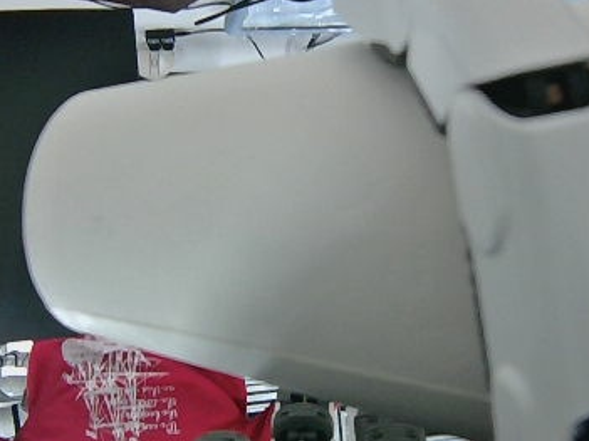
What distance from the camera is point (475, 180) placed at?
0.085 metres

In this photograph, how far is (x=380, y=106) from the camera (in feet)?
0.376

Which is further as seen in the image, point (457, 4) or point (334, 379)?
point (334, 379)

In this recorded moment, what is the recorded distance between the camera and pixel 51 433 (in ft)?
4.265

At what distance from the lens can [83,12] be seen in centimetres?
73.4

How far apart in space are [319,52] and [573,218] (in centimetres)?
5.9

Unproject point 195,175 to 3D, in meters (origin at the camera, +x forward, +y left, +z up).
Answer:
(0.127, 0.016, 0.007)

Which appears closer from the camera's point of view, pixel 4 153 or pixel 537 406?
pixel 537 406

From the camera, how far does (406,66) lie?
0.369ft

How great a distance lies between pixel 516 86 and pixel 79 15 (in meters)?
0.709

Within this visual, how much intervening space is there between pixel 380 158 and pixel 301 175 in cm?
1.3

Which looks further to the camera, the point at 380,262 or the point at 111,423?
the point at 111,423

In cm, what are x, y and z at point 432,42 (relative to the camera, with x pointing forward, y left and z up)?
(9.3, -1.6, 2.1)

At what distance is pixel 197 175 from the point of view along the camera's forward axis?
12.6cm

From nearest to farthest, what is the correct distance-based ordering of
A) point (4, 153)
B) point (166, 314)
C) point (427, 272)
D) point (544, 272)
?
point (544, 272)
point (427, 272)
point (166, 314)
point (4, 153)

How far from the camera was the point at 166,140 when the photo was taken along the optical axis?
0.131m

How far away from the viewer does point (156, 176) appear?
0.427ft

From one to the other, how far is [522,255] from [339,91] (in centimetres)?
4.8

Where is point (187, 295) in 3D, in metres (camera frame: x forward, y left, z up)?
(0.128, 0.018, -0.012)

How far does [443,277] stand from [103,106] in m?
0.071

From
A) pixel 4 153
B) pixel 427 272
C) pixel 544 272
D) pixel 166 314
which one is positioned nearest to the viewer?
pixel 544 272

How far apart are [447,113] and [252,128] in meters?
0.041

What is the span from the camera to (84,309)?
0.140 meters
